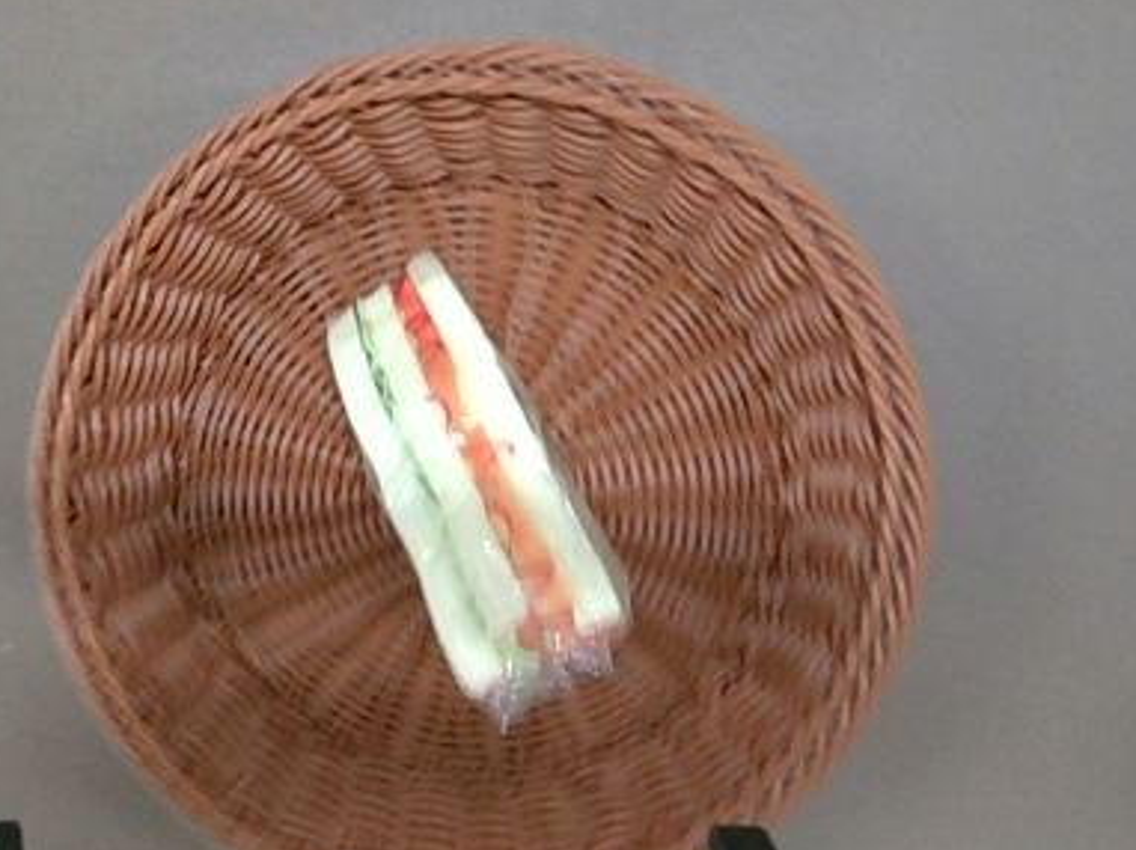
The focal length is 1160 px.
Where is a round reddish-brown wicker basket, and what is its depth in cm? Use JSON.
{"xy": [694, 322], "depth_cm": 40.3}
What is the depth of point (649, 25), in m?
0.403
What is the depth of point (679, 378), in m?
0.405
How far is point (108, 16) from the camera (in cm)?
41.0
